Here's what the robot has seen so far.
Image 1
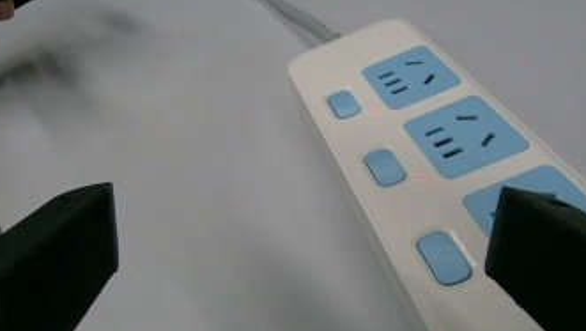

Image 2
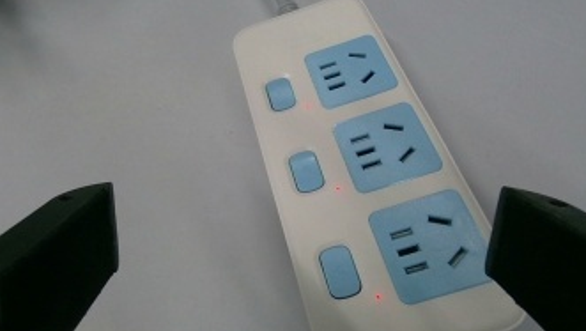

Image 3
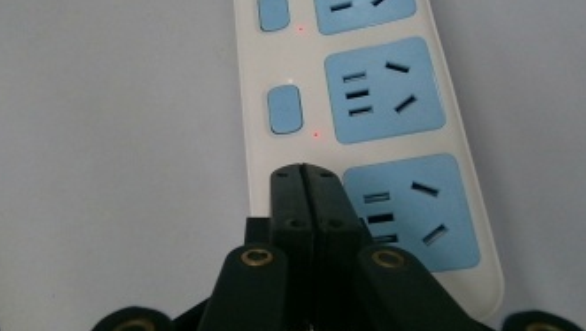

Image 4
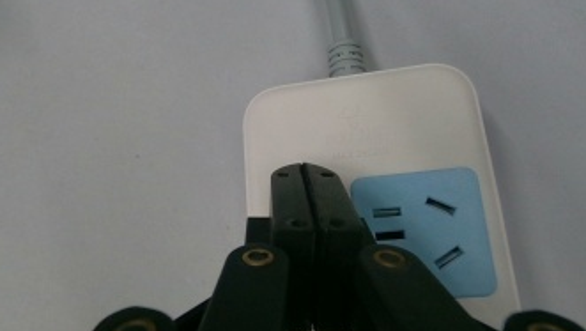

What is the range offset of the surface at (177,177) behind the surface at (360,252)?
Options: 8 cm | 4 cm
8 cm

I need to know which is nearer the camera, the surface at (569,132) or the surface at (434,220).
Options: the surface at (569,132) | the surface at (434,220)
the surface at (434,220)

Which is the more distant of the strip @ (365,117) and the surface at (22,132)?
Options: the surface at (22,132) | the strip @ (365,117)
the surface at (22,132)

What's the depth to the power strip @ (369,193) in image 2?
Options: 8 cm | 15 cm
15 cm

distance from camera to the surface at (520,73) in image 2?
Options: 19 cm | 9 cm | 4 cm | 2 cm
19 cm

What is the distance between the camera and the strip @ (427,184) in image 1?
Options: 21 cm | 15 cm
15 cm

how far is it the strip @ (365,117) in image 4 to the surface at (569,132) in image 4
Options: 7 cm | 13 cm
7 cm

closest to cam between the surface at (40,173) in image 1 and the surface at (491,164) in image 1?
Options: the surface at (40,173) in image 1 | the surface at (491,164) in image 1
the surface at (491,164) in image 1

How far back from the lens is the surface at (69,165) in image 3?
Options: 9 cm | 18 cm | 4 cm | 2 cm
18 cm

